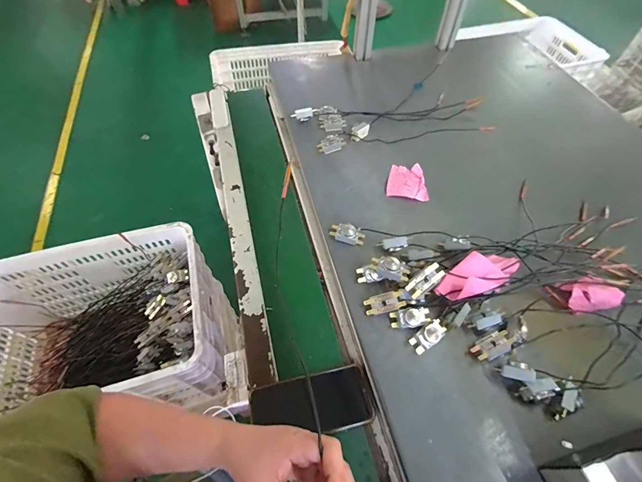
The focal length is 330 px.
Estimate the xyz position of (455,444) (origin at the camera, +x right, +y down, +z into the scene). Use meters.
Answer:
(0.166, 0.251, 0.401)

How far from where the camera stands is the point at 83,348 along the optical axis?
2.532 feet

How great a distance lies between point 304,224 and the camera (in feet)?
2.10

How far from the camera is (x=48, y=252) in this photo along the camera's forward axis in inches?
29.22

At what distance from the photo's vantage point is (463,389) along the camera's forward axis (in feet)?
1.45

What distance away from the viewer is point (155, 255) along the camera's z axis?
81.4cm

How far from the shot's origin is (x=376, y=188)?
642mm

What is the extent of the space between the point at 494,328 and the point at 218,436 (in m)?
0.39

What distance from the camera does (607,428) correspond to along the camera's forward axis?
40.4 cm

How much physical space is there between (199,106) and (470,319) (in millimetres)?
797

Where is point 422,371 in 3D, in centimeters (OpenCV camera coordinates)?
(14.0, 18.1, 45.0)

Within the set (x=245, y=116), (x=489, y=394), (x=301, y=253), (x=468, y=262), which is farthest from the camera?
(x=245, y=116)

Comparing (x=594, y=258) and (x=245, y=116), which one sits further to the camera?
(x=245, y=116)

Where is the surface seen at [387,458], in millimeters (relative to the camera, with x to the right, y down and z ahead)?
(86, 280, 420)

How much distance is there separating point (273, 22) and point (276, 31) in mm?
56

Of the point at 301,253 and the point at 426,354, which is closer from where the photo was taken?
the point at 426,354

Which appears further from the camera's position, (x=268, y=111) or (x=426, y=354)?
(x=268, y=111)

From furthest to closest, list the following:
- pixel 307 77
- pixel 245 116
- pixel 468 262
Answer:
1. pixel 307 77
2. pixel 245 116
3. pixel 468 262

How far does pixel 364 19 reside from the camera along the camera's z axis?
833mm

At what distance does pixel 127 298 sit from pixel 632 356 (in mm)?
963

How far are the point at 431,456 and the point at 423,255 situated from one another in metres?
0.27

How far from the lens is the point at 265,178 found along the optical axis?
700mm

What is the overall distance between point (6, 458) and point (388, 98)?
0.94 meters
